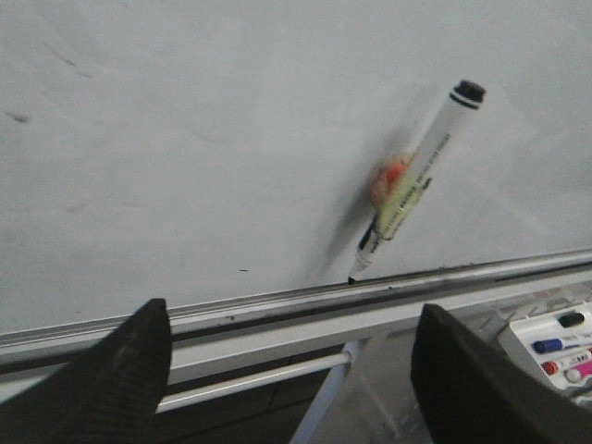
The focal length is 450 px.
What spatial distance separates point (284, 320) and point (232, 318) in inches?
2.14

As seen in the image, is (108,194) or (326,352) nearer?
(108,194)

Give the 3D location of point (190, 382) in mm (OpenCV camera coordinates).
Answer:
(-76, 128, 328)

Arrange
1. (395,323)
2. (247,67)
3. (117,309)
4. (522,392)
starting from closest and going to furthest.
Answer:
1. (522,392)
2. (247,67)
3. (117,309)
4. (395,323)

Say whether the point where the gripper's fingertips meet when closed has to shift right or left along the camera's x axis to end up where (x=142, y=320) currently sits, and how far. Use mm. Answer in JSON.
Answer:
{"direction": "left", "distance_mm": 32}

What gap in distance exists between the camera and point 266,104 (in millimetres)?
195

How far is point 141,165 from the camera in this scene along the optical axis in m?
0.19

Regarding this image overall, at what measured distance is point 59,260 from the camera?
203mm

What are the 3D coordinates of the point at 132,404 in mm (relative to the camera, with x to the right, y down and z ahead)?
(-31, 38, 86)

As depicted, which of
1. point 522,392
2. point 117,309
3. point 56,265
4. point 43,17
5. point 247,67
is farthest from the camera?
point 117,309

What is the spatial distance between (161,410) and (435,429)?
27.6cm

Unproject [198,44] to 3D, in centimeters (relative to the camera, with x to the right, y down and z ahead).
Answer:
(-3.6, -5.8, 16.7)

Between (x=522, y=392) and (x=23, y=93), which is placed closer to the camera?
(x=522, y=392)

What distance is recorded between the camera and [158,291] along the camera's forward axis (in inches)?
9.59

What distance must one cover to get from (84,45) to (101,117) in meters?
0.03

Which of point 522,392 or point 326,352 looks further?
point 326,352

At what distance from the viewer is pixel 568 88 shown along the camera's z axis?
27.2 centimetres

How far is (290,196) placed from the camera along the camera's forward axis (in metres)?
0.24

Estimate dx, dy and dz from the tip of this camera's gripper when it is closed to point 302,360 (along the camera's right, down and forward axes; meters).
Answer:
(0.005, 0.098, 0.266)

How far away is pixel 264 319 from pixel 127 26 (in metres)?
0.21

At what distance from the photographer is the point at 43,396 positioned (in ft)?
0.23

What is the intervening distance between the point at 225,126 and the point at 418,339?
0.12 m

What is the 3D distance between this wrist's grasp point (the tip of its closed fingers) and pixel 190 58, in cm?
10.9

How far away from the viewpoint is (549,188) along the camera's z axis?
343mm

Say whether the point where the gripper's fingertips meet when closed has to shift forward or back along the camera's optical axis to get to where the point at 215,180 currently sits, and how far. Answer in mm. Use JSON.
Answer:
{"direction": "forward", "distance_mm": 93}

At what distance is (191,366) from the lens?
0.30 metres

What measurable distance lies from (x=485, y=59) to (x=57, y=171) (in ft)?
0.66
